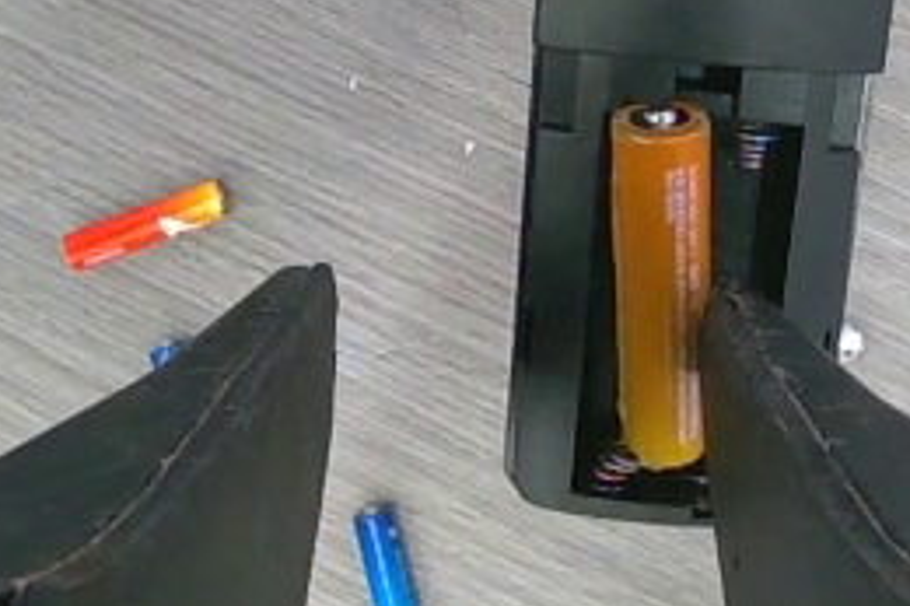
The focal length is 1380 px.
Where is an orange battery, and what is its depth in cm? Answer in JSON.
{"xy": [659, 141], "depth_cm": 14.0}
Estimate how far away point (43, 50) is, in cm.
36.0
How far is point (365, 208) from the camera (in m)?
0.35
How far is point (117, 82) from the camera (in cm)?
35.9
